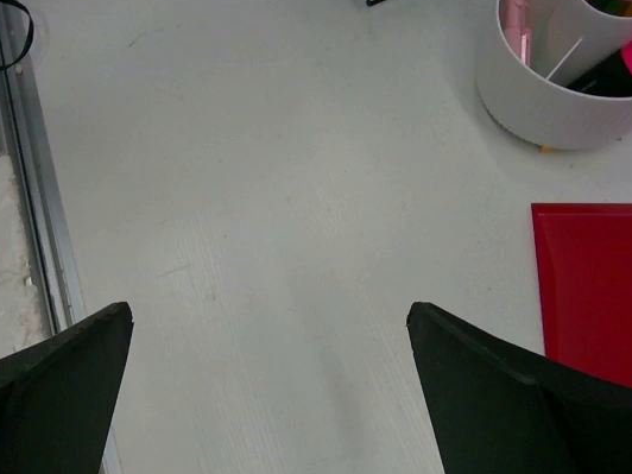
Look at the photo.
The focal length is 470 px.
Prompt: How far does the red folder sit from the gripper fingertips? (Unit: m) Reply in plain English.
Response: Distance is 0.334 metres.

